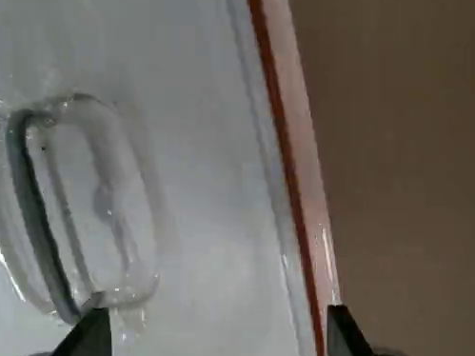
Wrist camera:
tool tip to the lid seen at (144, 30) = 14.0 centimetres
